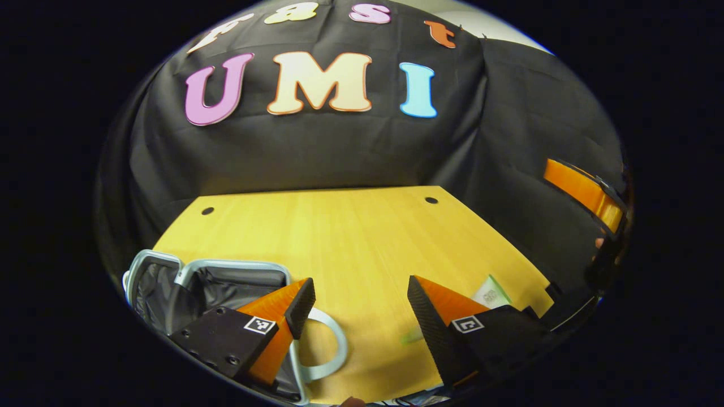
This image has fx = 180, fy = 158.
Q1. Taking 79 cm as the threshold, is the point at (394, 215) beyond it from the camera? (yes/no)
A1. no

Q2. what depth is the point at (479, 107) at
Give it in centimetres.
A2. approximately 57.5 cm

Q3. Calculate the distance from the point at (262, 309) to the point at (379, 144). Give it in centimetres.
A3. approximately 62.6 cm

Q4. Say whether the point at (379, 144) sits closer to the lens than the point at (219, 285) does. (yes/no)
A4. no

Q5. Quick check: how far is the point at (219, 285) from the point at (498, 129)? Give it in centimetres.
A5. approximately 112.0 cm

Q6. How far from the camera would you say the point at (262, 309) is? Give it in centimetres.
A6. approximately 7.9 cm

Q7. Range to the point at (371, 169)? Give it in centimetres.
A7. approximately 65.0 cm

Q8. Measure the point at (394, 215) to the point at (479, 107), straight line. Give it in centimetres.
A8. approximately 70.2 cm

